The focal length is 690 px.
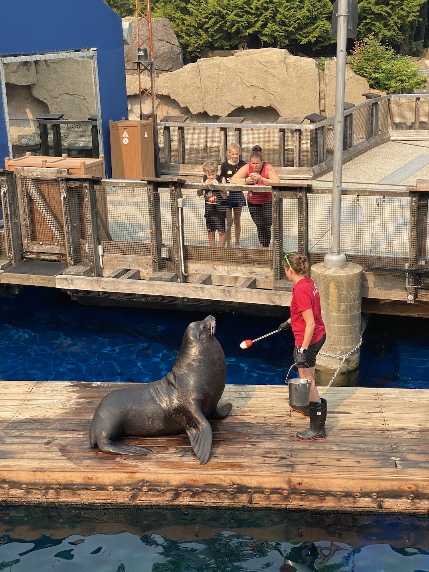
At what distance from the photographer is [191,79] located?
2511 cm

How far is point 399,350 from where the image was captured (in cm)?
978

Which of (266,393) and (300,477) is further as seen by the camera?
(266,393)

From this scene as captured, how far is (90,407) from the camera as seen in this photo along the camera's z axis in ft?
23.2

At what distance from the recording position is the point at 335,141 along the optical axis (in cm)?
793

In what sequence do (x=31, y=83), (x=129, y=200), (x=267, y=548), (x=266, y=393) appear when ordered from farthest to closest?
(x=31, y=83) > (x=129, y=200) > (x=266, y=393) > (x=267, y=548)

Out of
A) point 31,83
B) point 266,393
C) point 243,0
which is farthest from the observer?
point 243,0

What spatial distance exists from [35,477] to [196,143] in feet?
39.0

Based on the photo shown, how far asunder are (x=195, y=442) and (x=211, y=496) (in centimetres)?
48

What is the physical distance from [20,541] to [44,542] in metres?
0.22

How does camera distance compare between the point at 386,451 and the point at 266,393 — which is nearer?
the point at 386,451

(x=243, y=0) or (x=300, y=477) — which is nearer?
(x=300, y=477)

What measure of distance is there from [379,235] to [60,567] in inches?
198

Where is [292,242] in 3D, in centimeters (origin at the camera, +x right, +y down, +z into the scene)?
(98, -54, 862)

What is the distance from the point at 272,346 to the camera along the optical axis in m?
10.2

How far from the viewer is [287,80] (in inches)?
949

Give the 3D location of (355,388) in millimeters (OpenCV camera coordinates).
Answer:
(1517, 1104, 7402)

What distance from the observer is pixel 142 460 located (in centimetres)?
615

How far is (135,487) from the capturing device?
6039 millimetres

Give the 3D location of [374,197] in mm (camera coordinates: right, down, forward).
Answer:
(1892, -1050, 8148)

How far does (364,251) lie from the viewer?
8.41 metres

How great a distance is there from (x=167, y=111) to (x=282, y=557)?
896 inches

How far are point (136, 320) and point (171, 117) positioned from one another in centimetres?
726
